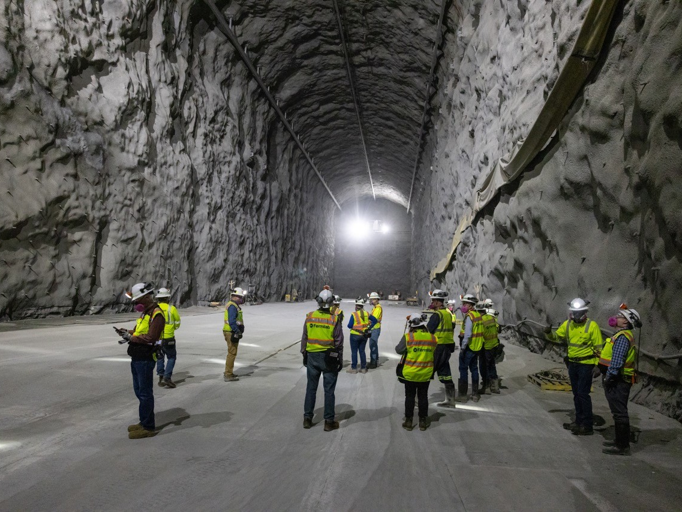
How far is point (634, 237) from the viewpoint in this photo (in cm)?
671

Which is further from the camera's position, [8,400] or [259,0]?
[259,0]

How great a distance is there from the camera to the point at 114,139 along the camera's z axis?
1417 cm

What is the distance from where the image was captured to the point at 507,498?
3490 millimetres

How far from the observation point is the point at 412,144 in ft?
98.9

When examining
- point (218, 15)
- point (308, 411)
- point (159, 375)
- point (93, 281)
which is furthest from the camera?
point (218, 15)

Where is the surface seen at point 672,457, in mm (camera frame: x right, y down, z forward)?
(3432, 2088, 4507)

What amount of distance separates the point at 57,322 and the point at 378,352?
8695 mm

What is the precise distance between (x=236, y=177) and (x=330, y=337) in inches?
726

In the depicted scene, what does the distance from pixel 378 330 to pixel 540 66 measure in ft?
24.6

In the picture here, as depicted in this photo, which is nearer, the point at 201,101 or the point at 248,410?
the point at 248,410

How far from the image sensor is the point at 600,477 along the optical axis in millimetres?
4015

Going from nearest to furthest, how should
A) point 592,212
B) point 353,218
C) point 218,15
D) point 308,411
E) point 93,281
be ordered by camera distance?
point 308,411
point 592,212
point 93,281
point 218,15
point 353,218

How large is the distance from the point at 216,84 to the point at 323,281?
87.4 feet

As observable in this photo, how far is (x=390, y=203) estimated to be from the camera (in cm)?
5162

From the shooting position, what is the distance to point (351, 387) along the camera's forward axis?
23.6ft

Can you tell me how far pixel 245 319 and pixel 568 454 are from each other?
13336mm

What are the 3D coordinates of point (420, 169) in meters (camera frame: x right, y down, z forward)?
(6.00, -6.52, 32.36)

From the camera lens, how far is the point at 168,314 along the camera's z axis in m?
6.78

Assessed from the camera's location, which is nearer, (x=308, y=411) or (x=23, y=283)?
(x=308, y=411)

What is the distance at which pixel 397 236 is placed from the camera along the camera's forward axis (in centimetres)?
5123

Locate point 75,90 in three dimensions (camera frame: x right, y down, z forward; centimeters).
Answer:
(-815, -505, 1285)

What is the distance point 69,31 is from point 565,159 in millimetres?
14038
